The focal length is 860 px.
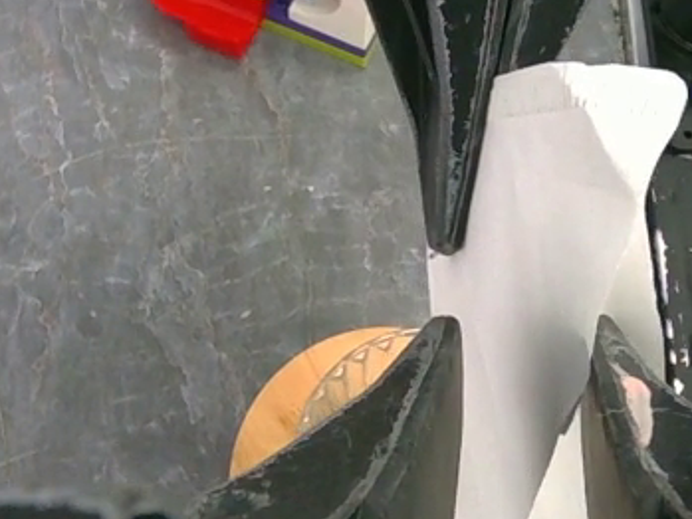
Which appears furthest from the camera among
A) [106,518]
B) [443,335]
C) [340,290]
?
[340,290]

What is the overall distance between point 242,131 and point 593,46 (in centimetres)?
22.7

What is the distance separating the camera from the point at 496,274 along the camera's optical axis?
164 mm

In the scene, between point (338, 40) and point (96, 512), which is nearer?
point (96, 512)

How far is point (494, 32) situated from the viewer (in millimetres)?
157

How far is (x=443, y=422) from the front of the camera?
0.12 m

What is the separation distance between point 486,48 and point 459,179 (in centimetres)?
2.8

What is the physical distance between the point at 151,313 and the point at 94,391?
0.150ft

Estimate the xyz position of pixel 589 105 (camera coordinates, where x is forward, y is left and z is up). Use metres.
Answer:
(0.126, -0.037, 0.024)

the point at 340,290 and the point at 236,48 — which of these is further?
the point at 236,48

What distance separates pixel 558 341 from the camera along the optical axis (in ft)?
0.47

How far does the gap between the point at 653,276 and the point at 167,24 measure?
0.32m

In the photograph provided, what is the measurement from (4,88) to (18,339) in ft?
0.48

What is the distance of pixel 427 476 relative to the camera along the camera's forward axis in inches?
3.85

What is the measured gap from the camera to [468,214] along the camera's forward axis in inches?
7.00

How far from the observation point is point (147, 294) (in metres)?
0.48

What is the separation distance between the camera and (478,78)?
6.32 inches

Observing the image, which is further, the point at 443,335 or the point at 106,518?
the point at 443,335

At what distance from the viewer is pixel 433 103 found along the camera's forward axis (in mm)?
182

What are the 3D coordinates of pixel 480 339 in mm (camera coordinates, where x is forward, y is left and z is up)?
(175, -28, -16)

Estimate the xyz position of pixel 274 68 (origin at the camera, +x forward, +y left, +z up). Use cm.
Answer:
(52.4, 3.9, 11.4)

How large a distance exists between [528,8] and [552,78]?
24 millimetres

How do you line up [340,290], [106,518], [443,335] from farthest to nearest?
1. [340,290]
2. [443,335]
3. [106,518]
